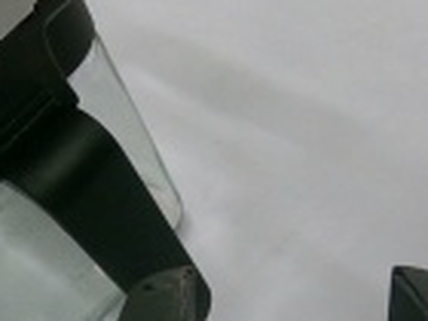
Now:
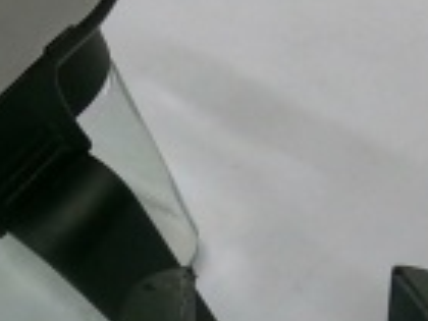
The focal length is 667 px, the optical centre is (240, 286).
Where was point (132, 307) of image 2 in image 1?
on the gripper
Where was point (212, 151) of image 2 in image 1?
[195, 128]
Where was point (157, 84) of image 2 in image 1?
[141, 67]
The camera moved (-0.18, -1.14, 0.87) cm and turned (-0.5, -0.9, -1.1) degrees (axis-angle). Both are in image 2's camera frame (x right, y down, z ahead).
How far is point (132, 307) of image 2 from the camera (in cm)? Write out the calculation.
In image 1: it moves with the camera, so can't triangulate
Depth by eye ≈ 8.9 cm
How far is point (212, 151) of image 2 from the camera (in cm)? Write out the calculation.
In image 1: (195, 128)
Lens distortion: small
With the camera's turn undone = (195, 128) rotated by (0.5, 0.9, 1.1) degrees = (209, 121)
Disparity in y = 121 - 151 = -30 px
Pixels from centre = 121 - 286 = -165 px
Depth = (focal length · move down - pixels from centre · move ahead) / disparity = (667 · (-1.14) - (-165) · 0.87) / (-30) = (-760.38 - (-143.55)) / (-30) = -616.83 / (-30) = 20.6 cm
